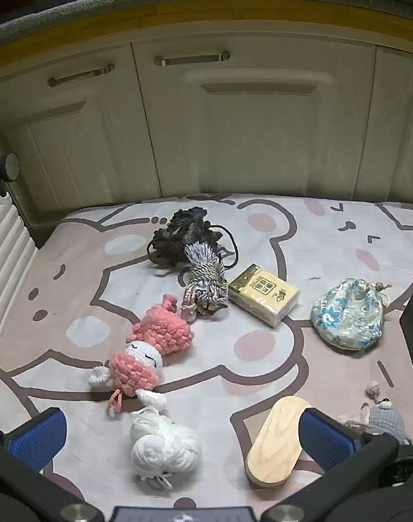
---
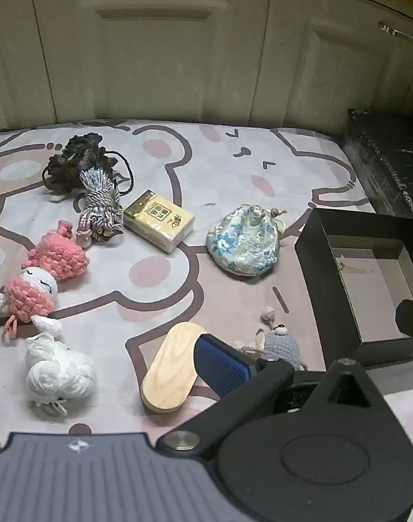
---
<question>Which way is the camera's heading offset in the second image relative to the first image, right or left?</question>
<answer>right</answer>
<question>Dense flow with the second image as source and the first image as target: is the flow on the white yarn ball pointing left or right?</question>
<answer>right</answer>
